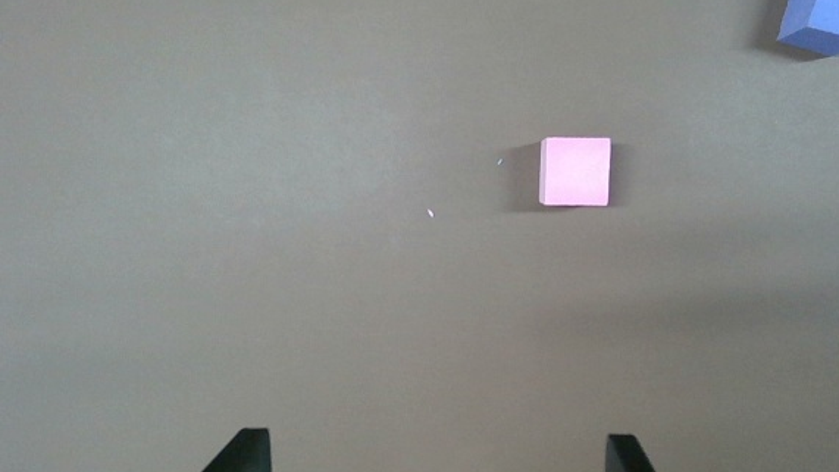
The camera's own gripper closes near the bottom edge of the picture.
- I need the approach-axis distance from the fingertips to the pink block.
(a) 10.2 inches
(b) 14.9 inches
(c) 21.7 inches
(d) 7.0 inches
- (b) 14.9 inches
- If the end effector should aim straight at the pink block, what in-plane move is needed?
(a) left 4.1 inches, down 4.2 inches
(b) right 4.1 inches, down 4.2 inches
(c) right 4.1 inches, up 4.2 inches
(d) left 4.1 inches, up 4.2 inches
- (c) right 4.1 inches, up 4.2 inches
